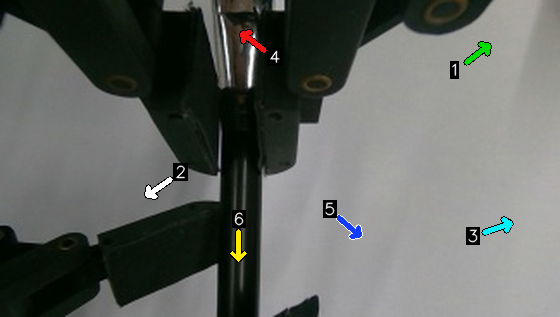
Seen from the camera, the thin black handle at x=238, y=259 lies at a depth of 9.2 cm.
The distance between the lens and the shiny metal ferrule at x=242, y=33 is 8.7 cm.
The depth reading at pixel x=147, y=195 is 17.3 cm.
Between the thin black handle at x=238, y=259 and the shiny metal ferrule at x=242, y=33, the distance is 5.4 cm.
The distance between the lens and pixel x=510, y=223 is 20.3 cm.
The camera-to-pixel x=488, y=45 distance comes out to 20.2 cm.
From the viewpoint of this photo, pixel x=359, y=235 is 18.9 cm away.
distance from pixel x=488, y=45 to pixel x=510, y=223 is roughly 9.7 cm
